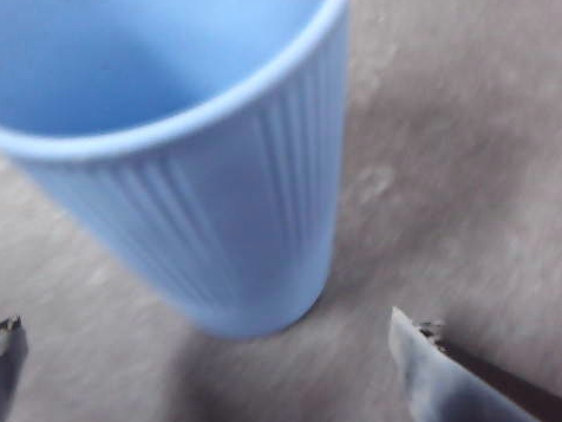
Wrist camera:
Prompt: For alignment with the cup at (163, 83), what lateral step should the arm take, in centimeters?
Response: About 1.5 cm left, I think.

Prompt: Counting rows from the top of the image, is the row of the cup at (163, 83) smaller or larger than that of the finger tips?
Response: The row number is smaller for the cup at (163, 83).

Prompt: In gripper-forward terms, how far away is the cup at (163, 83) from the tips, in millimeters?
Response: I'd say 49 mm.

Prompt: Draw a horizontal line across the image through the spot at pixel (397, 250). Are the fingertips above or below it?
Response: In the image, the fingertips are below the spot at pixel (397, 250).

